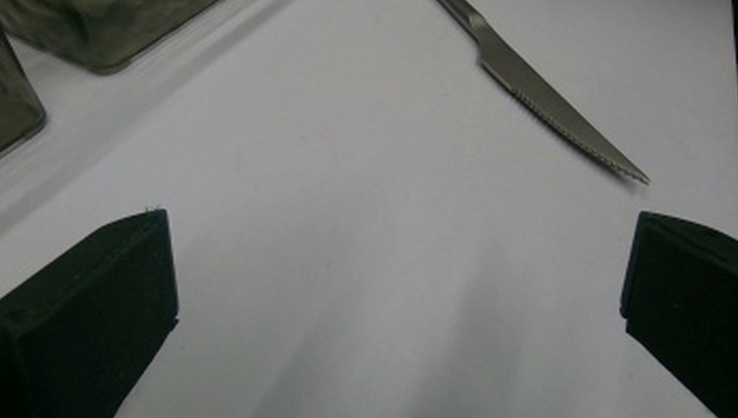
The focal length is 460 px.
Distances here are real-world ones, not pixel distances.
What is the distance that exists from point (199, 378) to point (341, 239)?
63 millimetres

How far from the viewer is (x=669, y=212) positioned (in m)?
0.186

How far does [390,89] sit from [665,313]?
16.5 cm

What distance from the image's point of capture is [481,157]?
195mm

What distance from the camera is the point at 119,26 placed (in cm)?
19.5

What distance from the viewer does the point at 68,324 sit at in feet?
0.201

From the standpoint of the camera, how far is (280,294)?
0.148 m

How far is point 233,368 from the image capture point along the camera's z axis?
0.434ft

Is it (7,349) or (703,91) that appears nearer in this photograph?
(7,349)

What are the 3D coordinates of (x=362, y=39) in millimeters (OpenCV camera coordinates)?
(-3, -90, 240)

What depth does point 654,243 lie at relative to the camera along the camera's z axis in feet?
0.239

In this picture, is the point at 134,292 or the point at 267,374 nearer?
the point at 134,292

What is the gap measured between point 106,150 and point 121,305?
0.128 meters

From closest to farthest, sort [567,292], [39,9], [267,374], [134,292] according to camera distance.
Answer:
[134,292], [267,374], [567,292], [39,9]

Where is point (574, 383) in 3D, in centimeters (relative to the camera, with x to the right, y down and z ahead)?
(6.2, 5.2, 14.0)

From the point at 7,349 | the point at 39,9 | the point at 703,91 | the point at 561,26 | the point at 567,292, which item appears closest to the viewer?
the point at 7,349

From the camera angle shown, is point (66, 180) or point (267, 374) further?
point (66, 180)

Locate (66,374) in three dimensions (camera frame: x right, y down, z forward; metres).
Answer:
(-0.041, 0.023, 0.061)

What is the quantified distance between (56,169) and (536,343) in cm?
18.1

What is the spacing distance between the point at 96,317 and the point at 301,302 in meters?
0.083

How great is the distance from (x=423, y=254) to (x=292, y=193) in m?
0.054

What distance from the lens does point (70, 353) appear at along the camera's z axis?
0.062m

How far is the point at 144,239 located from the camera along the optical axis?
7.6 centimetres
